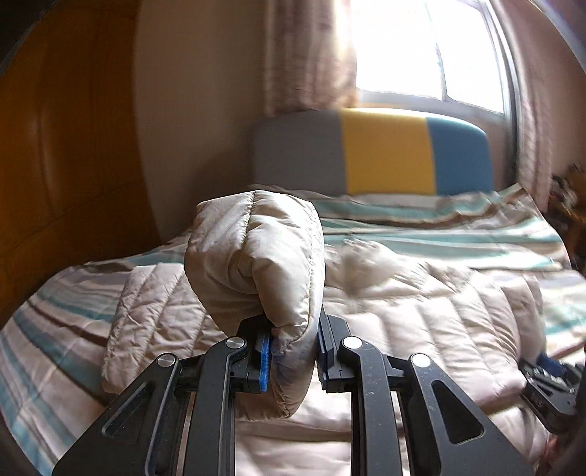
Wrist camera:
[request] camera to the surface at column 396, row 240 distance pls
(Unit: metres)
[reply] Around 0.512 metres.
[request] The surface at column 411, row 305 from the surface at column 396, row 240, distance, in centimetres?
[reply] Around 30.0 centimetres.
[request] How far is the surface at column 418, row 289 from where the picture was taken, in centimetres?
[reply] Around 26.8 centimetres.
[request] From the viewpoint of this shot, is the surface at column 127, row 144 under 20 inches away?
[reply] Nope.
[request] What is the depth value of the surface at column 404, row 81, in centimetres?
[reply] Around 91.0 centimetres.
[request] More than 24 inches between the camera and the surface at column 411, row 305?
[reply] Nope.
